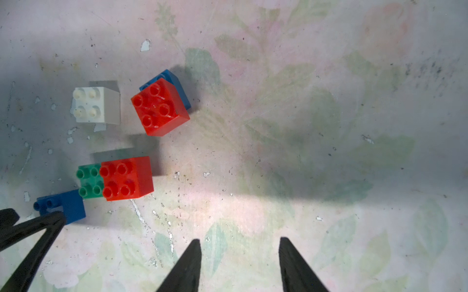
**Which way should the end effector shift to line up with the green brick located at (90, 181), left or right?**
Left.

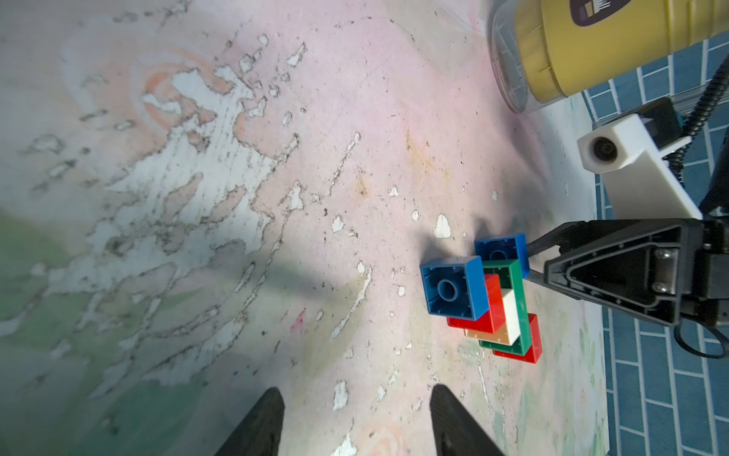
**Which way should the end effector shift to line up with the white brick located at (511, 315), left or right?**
Right.

